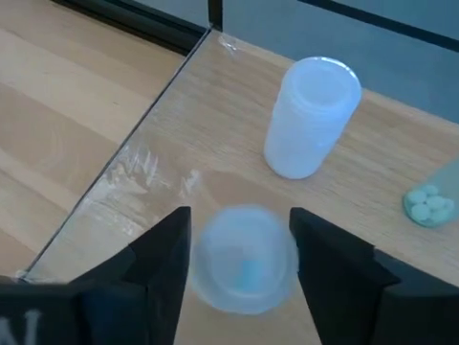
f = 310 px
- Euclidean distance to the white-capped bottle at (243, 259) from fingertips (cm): 2.0
